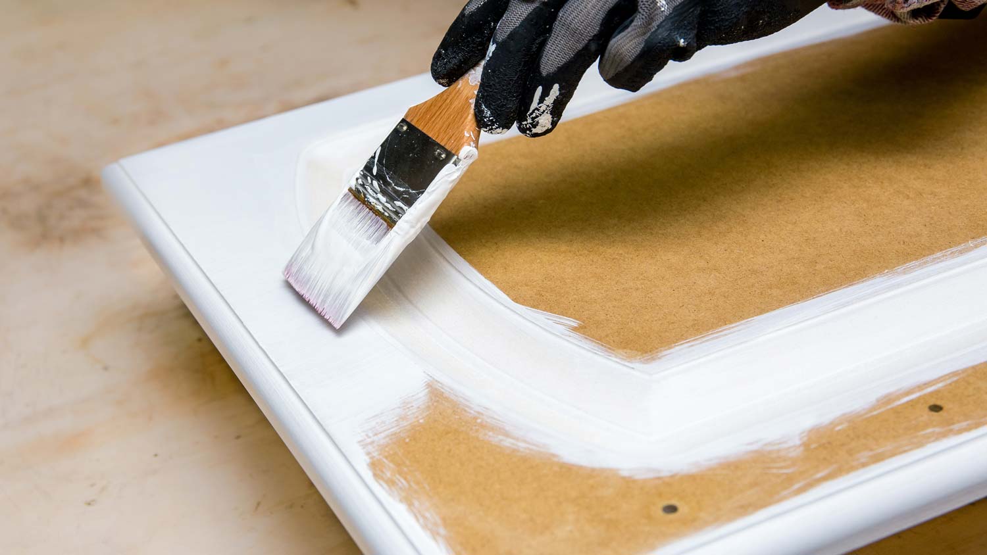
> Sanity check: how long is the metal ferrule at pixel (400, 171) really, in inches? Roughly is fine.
About 2 inches.
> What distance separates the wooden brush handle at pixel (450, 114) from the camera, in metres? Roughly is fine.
The depth is 0.73 metres.
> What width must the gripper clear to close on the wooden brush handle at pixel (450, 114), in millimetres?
roughly 31 millimetres
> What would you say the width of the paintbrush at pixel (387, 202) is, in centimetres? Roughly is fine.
Maybe 4 centimetres.
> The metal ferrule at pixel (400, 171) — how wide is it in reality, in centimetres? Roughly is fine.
Best guess: 3 centimetres.
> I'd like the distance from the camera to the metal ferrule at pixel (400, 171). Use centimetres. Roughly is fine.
The metal ferrule at pixel (400, 171) sits about 73 centimetres away.
